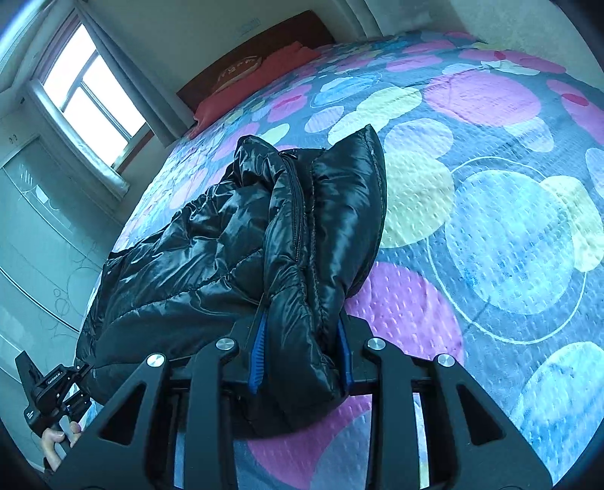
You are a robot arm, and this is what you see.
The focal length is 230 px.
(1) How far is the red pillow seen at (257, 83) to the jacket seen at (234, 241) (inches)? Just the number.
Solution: 54.5
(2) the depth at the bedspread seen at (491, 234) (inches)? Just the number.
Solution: 4.5
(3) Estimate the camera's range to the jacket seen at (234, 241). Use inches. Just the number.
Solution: 6.3
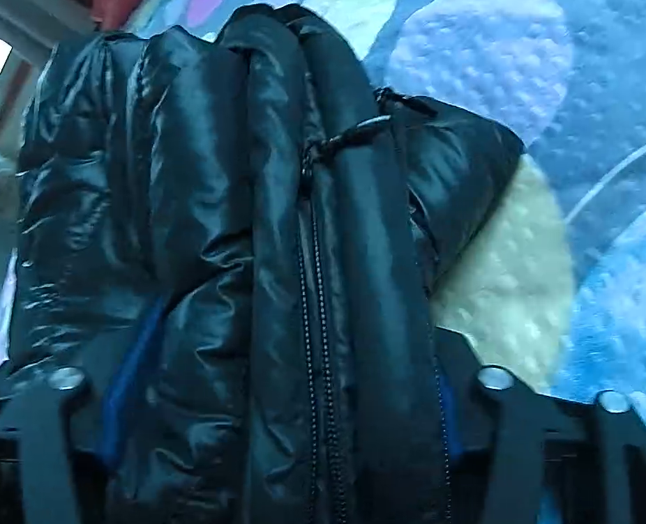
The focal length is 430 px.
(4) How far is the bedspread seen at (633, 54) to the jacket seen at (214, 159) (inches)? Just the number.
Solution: 4.6
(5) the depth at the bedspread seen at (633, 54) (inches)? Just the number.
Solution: 3.3
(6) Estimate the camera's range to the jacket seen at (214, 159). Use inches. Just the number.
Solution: 3.9
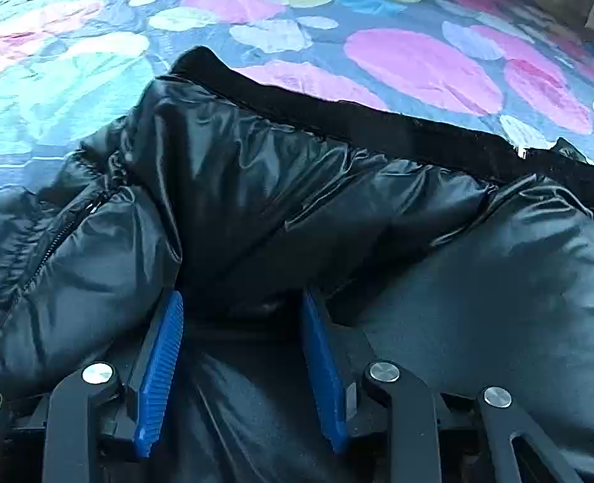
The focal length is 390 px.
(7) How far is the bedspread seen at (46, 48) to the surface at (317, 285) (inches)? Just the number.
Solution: 13.4
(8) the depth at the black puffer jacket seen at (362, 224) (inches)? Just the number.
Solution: 4.8
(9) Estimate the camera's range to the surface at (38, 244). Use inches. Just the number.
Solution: 4.1
